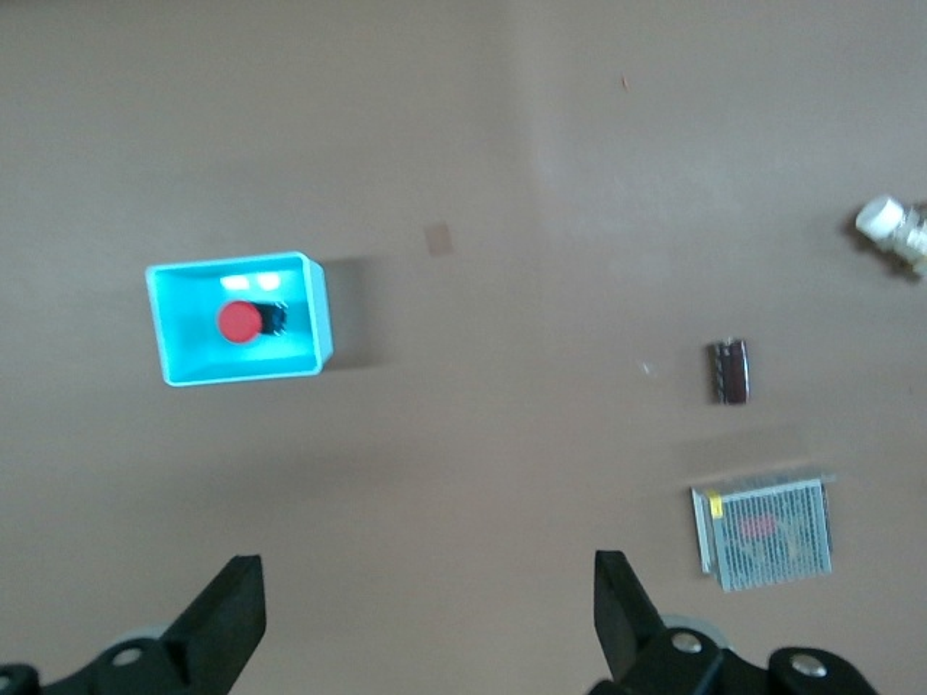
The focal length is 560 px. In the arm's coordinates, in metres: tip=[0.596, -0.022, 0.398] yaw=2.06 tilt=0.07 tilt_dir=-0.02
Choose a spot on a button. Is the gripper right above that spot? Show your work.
Button: pixel (239, 320)
Going straight down, the gripper lands at: (471, 355)
Error right in the image ≈ -0.199 m
Error up in the image ≈ 0.047 m
Image right, in the arm's axes = (cos(yaw), sin(yaw)) = (cos(2.06), sin(2.06)) = (-0.470, 0.883)
Image up, in the arm's axes = (-sin(yaw), cos(yaw)) = (-0.883, -0.470)
Move = error right × image right + error up × image up = -0.199 × (-0.470, 0.883) + 0.047 × (-0.883, -0.470) = (0.052, -0.198) m
Target = tip + move = (0.596, -0.022) + (0.052, -0.198) = (0.648, -0.220) m
Distance to move = √(0.052² + (-0.198)²) = 0.205 m
Lined up (within 0.02 m)? 0.205 ≥ 0.02, so no
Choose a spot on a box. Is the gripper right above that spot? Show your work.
Box: pixel (246, 374)
Going straight down, the gripper lands at: (471, 355)
Error right in the image ≈ -0.206 m
Error up in the image ≈ -0.005 m
Image right, in the arm's axes = (cos(yaw), sin(yaw)) = (cos(2.06), sin(2.06)) = (-0.470, 0.883)
Image up, in the arm's axes = (-sin(yaw), cos(yaw)) = (-0.883, -0.470)
Move = error right × image right + error up × image up = -0.206 × (-0.470, 0.883) + (-0.005) × (-0.883, -0.470) = (0.101, -0.180) m
Target = tip + move = (0.596, -0.022) + (0.101, -0.180) = (0.697, -0.202) m
Distance to move = √(0.101² + (-0.180)²) = 0.206 m
Lined up (within 0.02 m)? 0.206 ≥ 0.02, so no
